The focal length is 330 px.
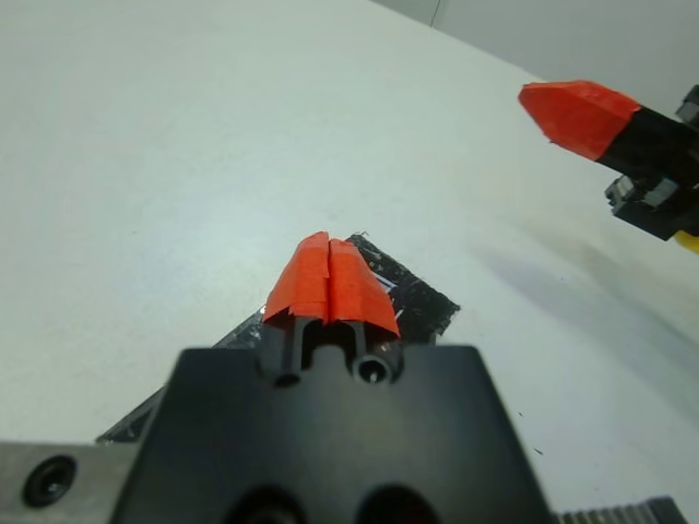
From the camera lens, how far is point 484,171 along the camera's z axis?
0.292 meters

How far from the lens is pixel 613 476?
0.436 feet

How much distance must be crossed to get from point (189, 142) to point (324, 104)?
0.464 ft

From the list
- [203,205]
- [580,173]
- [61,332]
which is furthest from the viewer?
[580,173]

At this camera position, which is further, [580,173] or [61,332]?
[580,173]

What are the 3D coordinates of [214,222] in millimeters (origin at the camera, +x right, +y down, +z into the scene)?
(-59, -27, 170)

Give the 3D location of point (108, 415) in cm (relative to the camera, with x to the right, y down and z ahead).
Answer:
(-7.0, 4.5, 10.4)

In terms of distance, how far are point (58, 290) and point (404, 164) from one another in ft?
0.772

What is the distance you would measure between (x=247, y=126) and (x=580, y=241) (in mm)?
268

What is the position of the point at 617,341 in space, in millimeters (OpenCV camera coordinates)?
(169, 39, 190)

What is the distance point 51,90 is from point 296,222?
18.8cm

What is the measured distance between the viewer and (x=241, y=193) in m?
0.189

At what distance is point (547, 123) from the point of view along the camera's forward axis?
19.1cm

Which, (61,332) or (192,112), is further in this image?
(192,112)

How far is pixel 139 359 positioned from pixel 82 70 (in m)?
0.242

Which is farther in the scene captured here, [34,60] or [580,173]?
[580,173]

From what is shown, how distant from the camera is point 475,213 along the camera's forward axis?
0.241 m

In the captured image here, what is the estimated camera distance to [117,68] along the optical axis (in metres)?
0.248

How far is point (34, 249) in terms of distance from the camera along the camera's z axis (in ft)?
0.439

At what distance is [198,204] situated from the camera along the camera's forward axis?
0.573 feet

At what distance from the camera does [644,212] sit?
18.7 centimetres

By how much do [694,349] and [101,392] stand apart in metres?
0.326

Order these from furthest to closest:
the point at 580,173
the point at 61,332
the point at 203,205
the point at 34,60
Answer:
the point at 580,173 → the point at 34,60 → the point at 203,205 → the point at 61,332
